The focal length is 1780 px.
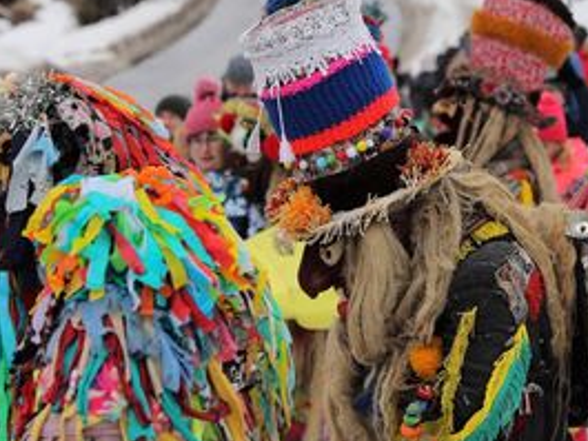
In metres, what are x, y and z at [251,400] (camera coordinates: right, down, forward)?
(-0.09, 0.37, 3.63)

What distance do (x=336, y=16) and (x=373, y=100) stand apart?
0.70 ft

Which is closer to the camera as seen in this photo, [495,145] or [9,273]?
[9,273]

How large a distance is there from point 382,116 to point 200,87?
5720mm

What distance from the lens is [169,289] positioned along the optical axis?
326 cm

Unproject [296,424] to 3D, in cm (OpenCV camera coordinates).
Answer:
(1, 81, 707)

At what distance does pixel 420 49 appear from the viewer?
3583 cm

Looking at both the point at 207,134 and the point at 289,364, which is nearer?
the point at 289,364

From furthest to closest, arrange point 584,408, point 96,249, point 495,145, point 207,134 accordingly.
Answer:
point 207,134
point 495,145
point 584,408
point 96,249

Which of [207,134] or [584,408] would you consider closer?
[584,408]

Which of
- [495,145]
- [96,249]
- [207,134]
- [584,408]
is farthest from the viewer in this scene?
[207,134]

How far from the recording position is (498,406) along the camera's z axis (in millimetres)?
3530

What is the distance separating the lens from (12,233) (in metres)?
3.53

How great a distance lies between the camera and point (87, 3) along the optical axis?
39455 millimetres

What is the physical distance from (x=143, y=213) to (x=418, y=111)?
13.7 meters

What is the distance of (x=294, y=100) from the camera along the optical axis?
12.4 feet

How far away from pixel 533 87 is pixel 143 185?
405cm

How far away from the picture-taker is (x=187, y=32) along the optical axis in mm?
40160

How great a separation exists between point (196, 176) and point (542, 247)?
75cm

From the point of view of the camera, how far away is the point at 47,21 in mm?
38462

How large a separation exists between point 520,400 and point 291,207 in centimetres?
62

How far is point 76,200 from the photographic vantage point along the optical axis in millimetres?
3310

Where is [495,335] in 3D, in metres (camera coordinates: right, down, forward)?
(0.40, 0.23, 3.54)
